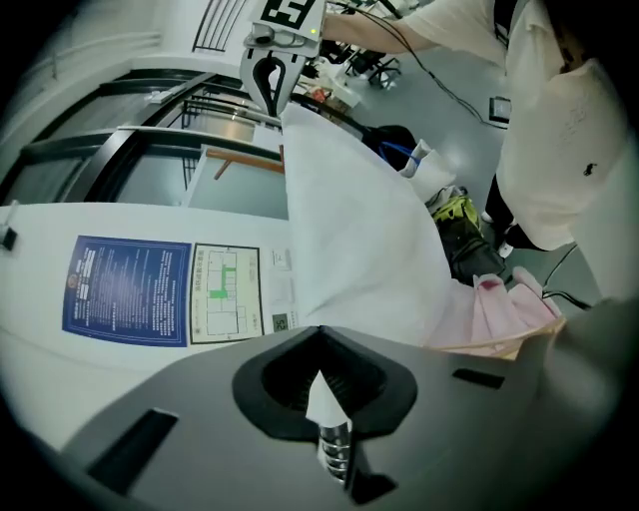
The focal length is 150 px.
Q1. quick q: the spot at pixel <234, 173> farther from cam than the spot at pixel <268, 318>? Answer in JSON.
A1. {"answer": true}

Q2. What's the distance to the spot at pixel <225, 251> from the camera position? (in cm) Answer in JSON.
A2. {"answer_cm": 44.6}

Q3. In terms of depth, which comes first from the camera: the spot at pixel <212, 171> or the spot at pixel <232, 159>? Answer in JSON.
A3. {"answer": "spot at pixel <232, 159>"}

